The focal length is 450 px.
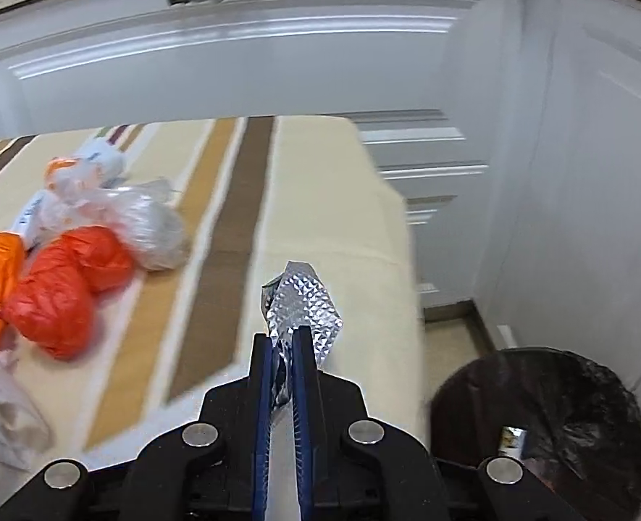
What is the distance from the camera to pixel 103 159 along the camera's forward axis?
0.976 ft

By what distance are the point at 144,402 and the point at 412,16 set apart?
1.755 feet

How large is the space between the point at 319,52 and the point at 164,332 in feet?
1.44

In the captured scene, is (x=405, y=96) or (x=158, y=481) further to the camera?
(x=405, y=96)

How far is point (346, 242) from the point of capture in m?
0.26

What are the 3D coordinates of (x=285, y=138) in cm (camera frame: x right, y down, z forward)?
(-3.0, -10.7, 37.9)

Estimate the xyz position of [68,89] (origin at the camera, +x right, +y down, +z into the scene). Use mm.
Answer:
(-331, -225, 488)

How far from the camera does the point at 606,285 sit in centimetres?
45.8

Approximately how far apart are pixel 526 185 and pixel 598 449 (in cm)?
39.8

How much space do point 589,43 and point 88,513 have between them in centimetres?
58.5

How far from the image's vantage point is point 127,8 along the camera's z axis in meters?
0.44

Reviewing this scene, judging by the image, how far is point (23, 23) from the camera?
1.354 ft

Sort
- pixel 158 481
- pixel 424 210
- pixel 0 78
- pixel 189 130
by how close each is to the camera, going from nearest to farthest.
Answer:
pixel 158 481
pixel 189 130
pixel 0 78
pixel 424 210

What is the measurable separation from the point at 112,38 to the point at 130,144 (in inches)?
7.79

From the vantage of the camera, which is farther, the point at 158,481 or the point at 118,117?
the point at 118,117

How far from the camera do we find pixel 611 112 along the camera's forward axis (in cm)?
40.5

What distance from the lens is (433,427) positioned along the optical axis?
1.464 feet

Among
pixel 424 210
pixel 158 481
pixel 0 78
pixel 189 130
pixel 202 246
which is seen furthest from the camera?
pixel 424 210

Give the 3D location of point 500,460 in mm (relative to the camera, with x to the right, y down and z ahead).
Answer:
(34, 37, 72)

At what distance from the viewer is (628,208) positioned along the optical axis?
0.41m

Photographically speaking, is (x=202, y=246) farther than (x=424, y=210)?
No

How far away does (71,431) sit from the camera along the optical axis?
16.4 cm

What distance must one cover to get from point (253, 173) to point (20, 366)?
0.22 metres
